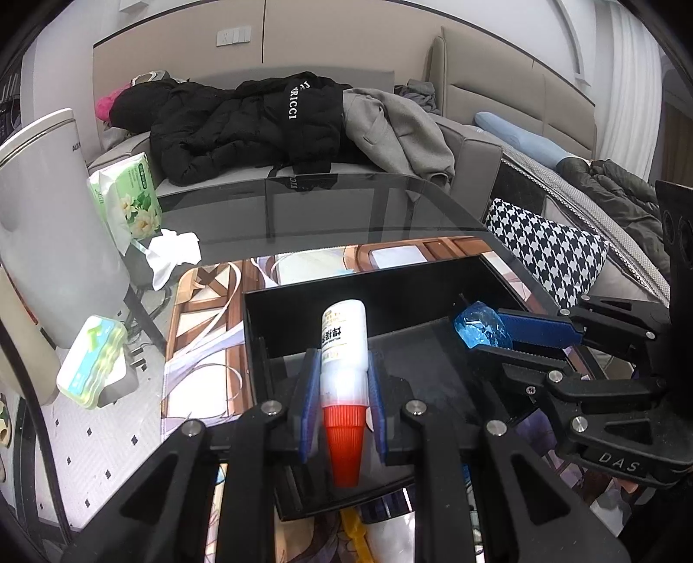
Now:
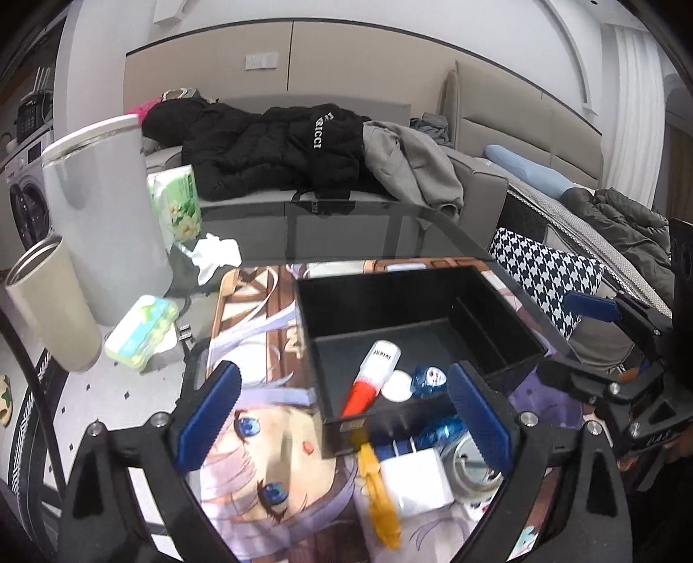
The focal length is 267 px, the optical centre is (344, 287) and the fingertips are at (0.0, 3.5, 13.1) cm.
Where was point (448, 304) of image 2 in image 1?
[449, 302]
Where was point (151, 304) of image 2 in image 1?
[97, 327]
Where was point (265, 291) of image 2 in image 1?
[226, 294]
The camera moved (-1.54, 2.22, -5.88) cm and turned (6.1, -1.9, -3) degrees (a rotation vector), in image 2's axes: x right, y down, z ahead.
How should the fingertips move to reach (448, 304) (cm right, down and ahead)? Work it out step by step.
In image 1: (449, 302)
Lens distortion: small
Corrected for the turn = (449, 302) rotated by (-6.1, 1.9, 3) degrees = (459, 337)
Shift in y = 337 - 304 = 33 px
Pixels from centre = 337 - 287 = 50 px
Depth = (focal length · move down - pixels from centre · move ahead) / shift = (267 · 2.22 - 50 · (-5.88)) / 33 = (592.74 - (-294)) / 33 = 886.74 / 33 = 26.9 cm
Right of the camera ≈ 11.1 cm
Down from the camera ≈ 1.8 cm
Offset = (right, down, depth) - fingertips = (11.1, 1.8, 26.9) - (0.0, 3.5, 13.1) = (11.1, -1.7, 13.8) cm
Would the fingertips close on that exact spot? no
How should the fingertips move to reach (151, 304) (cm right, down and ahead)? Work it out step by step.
In image 1: (97, 327)
Lens distortion: too large to triangulate
Depth ≈ 21.1 cm
Right of the camera ≈ -19.0 cm
Down from the camera ≈ 1.6 cm
Offset = (right, down, depth) - fingertips = (-19.0, 1.6, 21.1) - (0.0, 3.5, 13.1) = (-19.0, -1.9, 8.0) cm
Would the fingertips close on that exact spot? no
